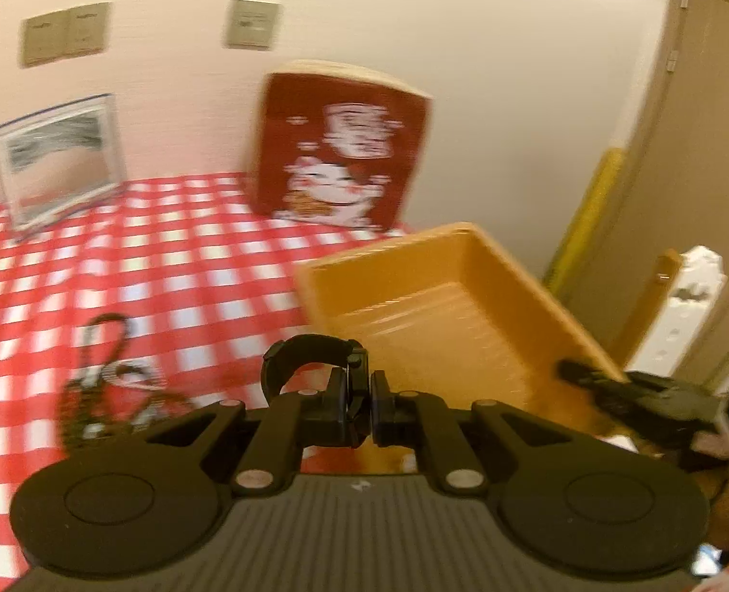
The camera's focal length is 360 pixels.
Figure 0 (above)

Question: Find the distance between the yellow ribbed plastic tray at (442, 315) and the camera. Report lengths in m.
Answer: 0.379

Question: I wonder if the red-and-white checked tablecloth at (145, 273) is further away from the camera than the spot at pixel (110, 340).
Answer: Yes

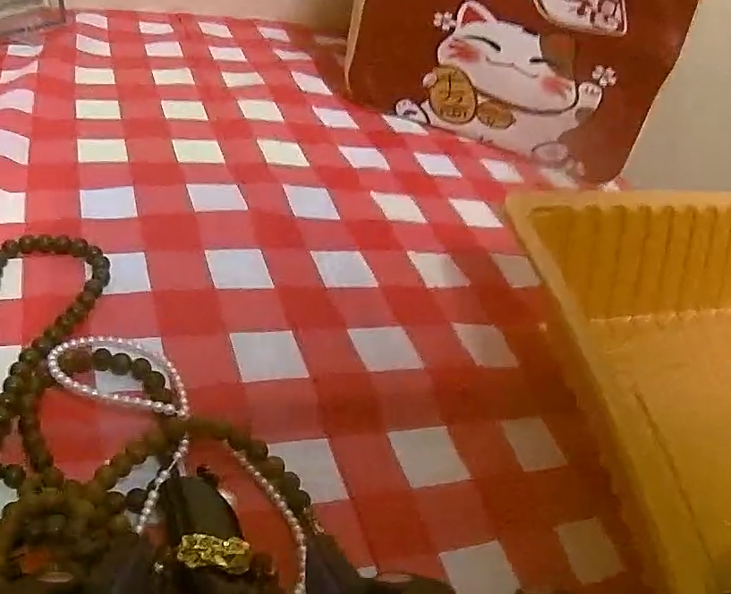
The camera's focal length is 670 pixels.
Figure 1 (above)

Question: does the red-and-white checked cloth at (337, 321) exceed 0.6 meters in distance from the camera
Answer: No

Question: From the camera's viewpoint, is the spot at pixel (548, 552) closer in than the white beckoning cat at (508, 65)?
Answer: Yes

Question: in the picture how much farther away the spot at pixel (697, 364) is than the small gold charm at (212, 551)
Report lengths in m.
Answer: 0.147

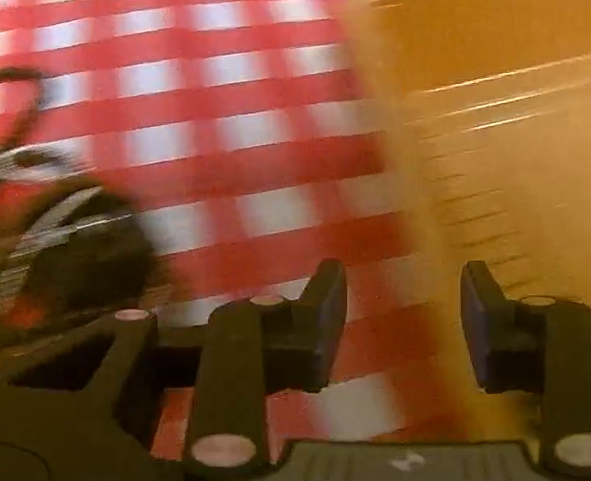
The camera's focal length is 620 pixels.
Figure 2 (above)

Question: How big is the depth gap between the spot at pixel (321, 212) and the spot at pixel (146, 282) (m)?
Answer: 0.052

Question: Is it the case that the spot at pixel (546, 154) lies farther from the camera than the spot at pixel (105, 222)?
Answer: Yes

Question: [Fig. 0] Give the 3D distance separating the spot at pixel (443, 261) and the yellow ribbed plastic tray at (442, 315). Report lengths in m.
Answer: 0.062

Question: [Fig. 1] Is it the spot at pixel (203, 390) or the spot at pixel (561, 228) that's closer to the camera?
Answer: spot at pixel (203, 390)

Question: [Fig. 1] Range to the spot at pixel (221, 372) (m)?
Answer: 0.249

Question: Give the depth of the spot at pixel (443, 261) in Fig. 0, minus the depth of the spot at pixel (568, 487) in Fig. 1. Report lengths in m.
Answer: 0.135

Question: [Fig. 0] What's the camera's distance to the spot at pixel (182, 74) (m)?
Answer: 0.448

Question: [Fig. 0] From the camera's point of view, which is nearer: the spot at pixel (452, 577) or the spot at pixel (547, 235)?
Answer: spot at pixel (452, 577)

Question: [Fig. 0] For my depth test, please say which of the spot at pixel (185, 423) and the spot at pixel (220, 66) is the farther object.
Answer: spot at pixel (220, 66)

